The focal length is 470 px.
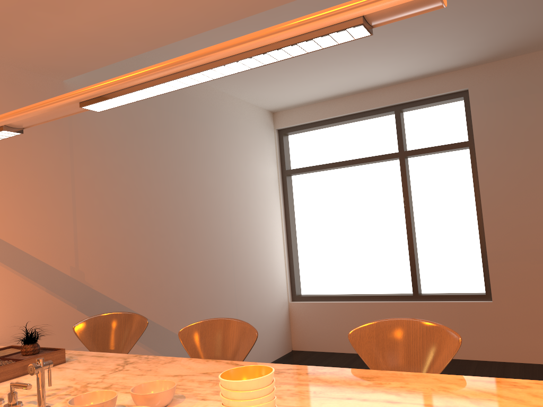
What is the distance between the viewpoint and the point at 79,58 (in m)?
2.91

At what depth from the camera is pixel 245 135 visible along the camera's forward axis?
5346 mm

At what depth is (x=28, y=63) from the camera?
292 centimetres

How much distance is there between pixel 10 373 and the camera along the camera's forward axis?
6.11ft

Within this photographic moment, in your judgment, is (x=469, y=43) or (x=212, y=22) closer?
(x=212, y=22)

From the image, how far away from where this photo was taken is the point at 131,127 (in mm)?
3789

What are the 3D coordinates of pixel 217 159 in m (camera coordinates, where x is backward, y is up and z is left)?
(-4.80, 0.45, 0.56)

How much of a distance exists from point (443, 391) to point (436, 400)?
0.08 meters

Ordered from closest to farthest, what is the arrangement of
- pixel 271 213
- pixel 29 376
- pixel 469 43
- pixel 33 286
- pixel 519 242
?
pixel 29 376
pixel 33 286
pixel 469 43
pixel 519 242
pixel 271 213

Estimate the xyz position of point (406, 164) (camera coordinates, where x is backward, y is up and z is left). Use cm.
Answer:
(-532, 44, -153)

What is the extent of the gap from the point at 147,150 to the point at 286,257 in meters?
2.60

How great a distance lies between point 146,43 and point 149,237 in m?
1.63

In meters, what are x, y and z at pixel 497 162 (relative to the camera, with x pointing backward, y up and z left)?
(-4.72, 0.41, -2.27)

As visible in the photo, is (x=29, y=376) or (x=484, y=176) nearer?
(x=29, y=376)

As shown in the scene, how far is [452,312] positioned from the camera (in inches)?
193

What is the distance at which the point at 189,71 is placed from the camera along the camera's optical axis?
3.99 ft

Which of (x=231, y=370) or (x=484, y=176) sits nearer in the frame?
(x=231, y=370)

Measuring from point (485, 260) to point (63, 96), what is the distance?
178 inches

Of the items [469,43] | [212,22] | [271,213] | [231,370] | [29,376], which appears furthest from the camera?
[271,213]

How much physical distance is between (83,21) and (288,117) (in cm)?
369

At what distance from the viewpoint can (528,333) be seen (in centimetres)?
454

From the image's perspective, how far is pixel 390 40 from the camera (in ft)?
13.2

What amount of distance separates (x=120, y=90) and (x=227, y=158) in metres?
3.64
